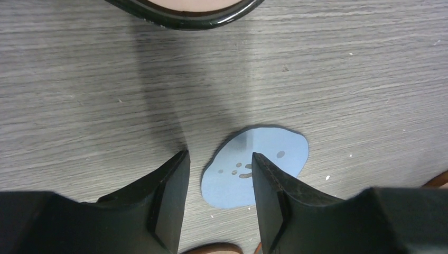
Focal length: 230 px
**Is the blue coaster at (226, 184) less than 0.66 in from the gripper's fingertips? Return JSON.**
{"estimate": false}

